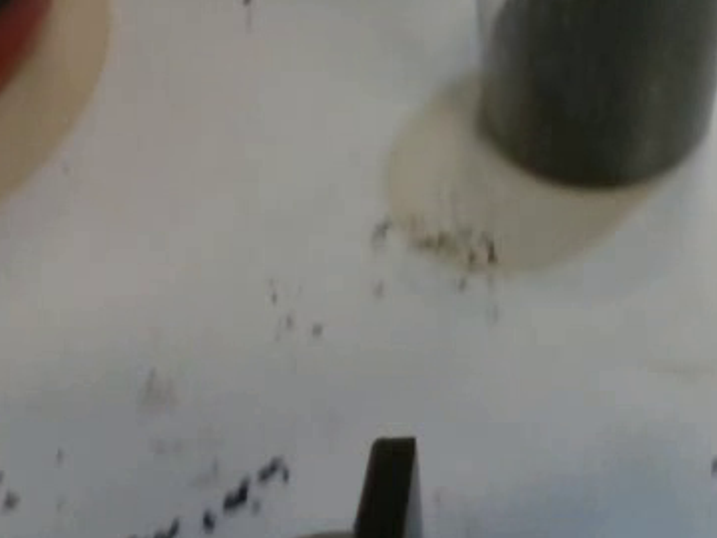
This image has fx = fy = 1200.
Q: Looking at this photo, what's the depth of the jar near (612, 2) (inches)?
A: 10.2 in, roughly.
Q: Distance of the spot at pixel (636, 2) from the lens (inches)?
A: Depth: 10.1 in.
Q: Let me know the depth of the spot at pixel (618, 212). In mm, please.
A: Roughly 314 mm.
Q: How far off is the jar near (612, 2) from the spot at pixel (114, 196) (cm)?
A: 15.2 cm or so.
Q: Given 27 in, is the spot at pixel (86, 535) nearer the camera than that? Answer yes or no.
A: Yes
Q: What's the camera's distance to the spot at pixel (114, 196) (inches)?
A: Roughly 13.4 in from the viewpoint.
